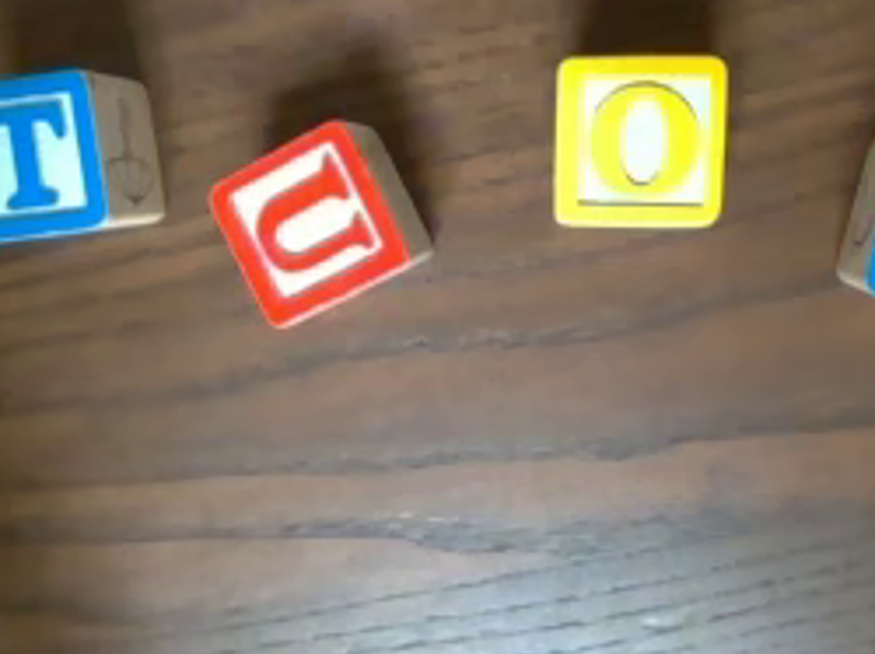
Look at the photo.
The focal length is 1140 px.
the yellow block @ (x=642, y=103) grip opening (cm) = 2.9
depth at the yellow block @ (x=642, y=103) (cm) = 20.0
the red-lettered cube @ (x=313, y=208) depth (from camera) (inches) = 8.4
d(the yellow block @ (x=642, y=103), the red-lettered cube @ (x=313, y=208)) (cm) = 6.3
